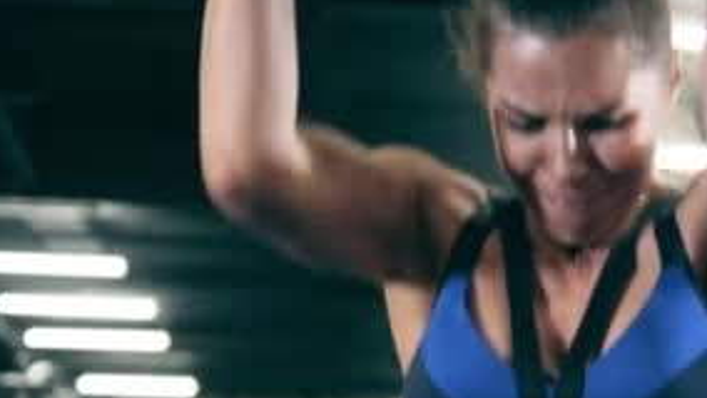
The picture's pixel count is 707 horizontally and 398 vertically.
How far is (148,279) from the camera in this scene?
12724 mm

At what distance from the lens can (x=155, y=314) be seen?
13900 millimetres

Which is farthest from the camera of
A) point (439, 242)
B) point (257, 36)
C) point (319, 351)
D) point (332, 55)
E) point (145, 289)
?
point (319, 351)

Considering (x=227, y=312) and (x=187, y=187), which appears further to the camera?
(x=227, y=312)

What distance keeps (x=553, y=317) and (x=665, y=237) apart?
99 millimetres

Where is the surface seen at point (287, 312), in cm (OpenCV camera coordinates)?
(-49, 84, 1390)

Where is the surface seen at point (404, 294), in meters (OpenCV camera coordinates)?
(0.04, 0.07, 1.40)

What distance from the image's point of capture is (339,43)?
755cm

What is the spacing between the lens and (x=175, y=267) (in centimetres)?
1232

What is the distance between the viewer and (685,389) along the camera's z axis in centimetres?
122

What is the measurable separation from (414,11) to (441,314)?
16.9 feet

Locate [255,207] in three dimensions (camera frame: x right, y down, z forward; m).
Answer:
(-0.06, 0.01, 1.22)

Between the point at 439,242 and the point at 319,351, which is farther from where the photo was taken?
the point at 319,351

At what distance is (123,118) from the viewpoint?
8.87m

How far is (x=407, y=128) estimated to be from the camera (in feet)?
29.8

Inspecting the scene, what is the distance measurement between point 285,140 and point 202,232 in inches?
393

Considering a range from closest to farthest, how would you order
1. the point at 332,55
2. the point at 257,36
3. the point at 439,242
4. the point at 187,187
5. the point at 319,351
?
1. the point at 257,36
2. the point at 439,242
3. the point at 332,55
4. the point at 187,187
5. the point at 319,351

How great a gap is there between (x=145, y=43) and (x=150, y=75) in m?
0.43

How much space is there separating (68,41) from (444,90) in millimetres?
1635

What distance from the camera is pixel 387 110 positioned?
8747 millimetres

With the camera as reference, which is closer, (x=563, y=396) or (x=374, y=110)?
(x=563, y=396)

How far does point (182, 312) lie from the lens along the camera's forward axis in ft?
45.7

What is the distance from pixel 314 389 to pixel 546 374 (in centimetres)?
1679
